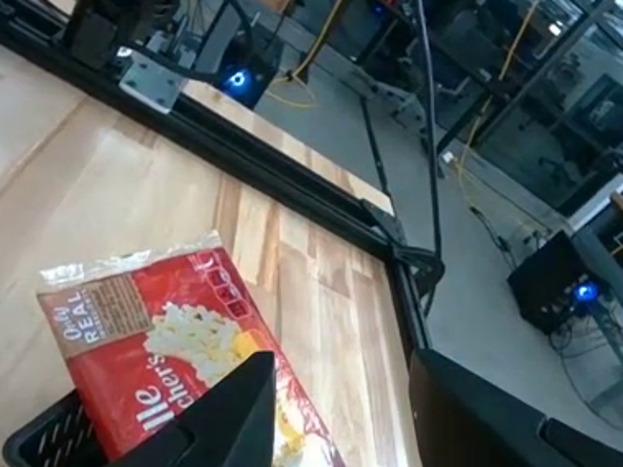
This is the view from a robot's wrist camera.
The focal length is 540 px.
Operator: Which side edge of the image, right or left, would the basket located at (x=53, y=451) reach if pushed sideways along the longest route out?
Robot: right
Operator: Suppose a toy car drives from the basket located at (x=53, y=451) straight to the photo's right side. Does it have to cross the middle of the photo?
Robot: yes
